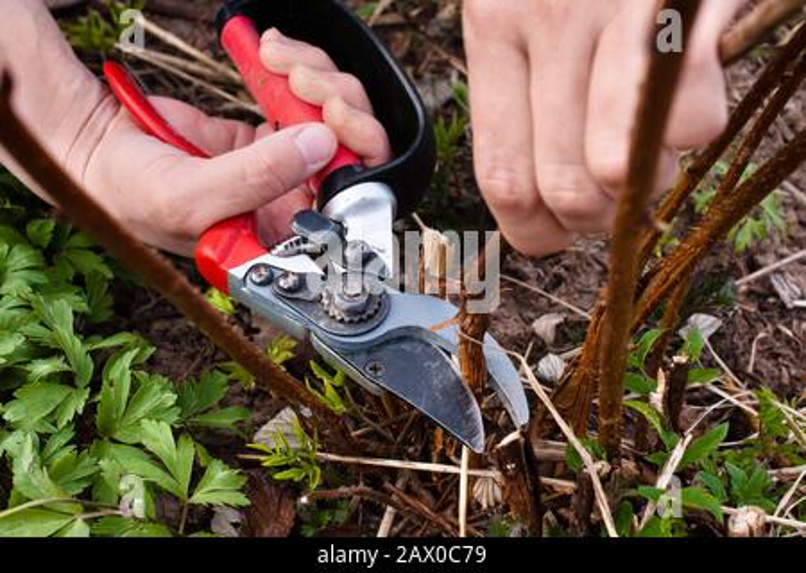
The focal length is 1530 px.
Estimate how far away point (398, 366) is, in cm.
58.7
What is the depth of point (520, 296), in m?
0.697
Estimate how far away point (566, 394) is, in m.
0.580
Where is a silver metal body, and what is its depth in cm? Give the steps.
Pixel: (391, 333)
Edges: (269, 255), (520, 427)
Span in the image = sqrt((520 - 269)**2 + (427 - 255)**2) = 304 px
Physical span ~ 11.8 cm
Distance = focal length * physical span / span in the image = 1530 * 11.8 / 304 = 59.4 cm
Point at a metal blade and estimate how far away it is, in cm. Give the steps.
Pixel: (445, 337)
Edges: (387, 316), (525, 393)
Span in the image = sqrt((525 - 387)**2 + (393 - 316)**2) = 158 px
Physical span ~ 6.1 cm
Distance = focal length * physical span / span in the image = 1530 * 6.1 / 158 = 59.1 cm
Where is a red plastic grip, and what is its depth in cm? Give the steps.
Pixel: (221, 235)
Edges: (111, 61), (239, 265)
Span in the image = sqrt((239 - 111)**2 + (265 - 61)**2) = 241 px
Physical span ~ 9.9 cm
Distance = focal length * physical span / span in the image = 1530 * 9.9 / 241 = 62.9 cm
